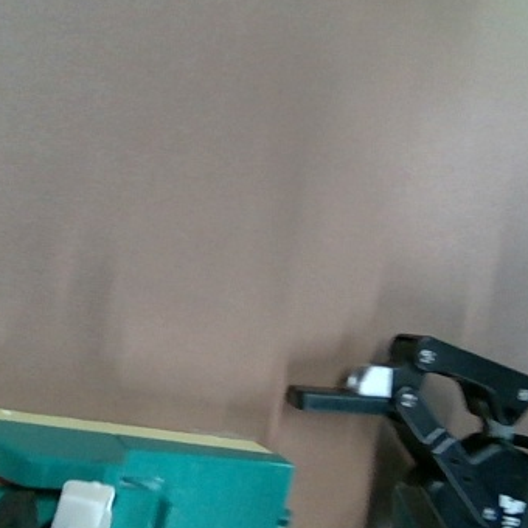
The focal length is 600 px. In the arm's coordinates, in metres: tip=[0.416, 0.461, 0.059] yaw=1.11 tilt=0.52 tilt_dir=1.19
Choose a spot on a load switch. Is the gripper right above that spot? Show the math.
Load switch: pixel (160, 511)
Where the gripper would land: (175, 464)
Gap right in the image: about -0.005 m
Gap up in the image: about -0.014 m
Image right, in the arm's axes = (cos(yaw), sin(yaw)) = (cos(1.11), sin(1.11)) = (0.445, 0.896)
Image up, in the arm's axes = (-sin(yaw), cos(yaw)) = (-0.896, 0.445)
Move = gap right * image right + gap up * image up = -0.005 * (0.445, 0.896) + (-0.014) * (-0.896, 0.445) = (0.010, -0.011) m
Goal = tip + move = (0.416, 0.461) + (0.010, -0.011) = (0.426, 0.450) m
Distance to move = sqrt(0.010^2 + (-0.011)^2) = 0.015 m
Lined up (within 0.02 m)? 0.015 < 0.02, so yes
